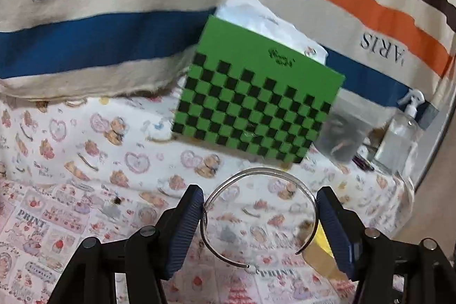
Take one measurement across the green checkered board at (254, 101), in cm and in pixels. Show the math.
True size ≈ 12.8 cm
Edges: (237, 149), (277, 43)
Apparent size = sqrt((277 - 237)^2 + (149 - 43)^2) = 113 px
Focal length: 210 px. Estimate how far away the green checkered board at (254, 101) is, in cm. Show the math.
Distance = focal length * true size / apparent size = 210 * 12.8 / 113 = 23.8 cm
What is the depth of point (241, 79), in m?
0.22
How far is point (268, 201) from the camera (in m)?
0.32
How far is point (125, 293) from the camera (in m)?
0.14
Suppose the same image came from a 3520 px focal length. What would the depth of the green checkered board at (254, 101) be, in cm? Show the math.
Distance = focal length * true size / apparent size = 3520 * 12.8 / 113 = 398.7 cm
